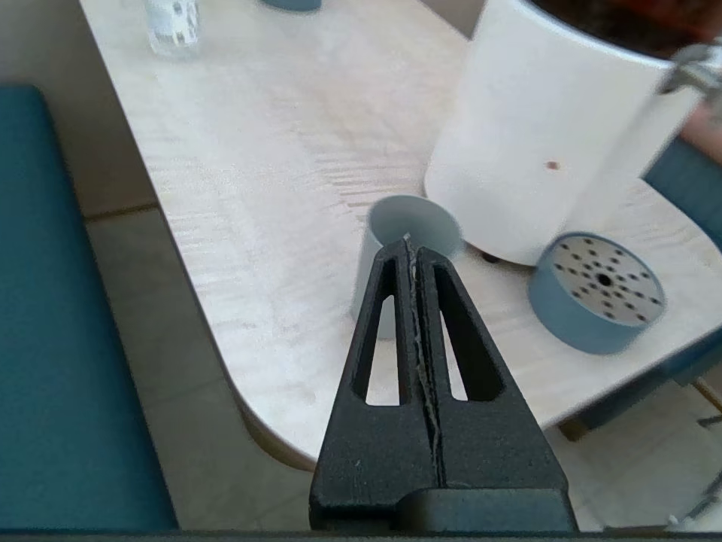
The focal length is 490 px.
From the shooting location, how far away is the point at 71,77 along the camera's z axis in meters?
1.289

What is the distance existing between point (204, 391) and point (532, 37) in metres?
1.192

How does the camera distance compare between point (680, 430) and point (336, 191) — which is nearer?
point (336, 191)

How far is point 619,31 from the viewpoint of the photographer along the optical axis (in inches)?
15.27

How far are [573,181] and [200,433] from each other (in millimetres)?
1107

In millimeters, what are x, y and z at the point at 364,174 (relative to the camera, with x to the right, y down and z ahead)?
(5, -125, 633)

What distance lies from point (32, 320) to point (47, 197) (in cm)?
30.1

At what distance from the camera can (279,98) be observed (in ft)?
2.365

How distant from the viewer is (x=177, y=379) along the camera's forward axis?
132.9 cm

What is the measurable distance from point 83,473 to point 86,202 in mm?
1191

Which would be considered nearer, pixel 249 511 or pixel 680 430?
pixel 249 511

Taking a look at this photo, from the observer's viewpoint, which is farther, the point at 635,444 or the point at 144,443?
the point at 635,444

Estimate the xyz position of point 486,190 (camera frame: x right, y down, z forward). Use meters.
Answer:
(0.129, -0.083, 0.503)

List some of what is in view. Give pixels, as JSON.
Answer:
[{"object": "cup", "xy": [371, 248]}]

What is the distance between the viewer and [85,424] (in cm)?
67.8

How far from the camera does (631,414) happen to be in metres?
1.472

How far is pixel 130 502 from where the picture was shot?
624mm

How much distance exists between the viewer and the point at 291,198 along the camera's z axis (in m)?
0.574
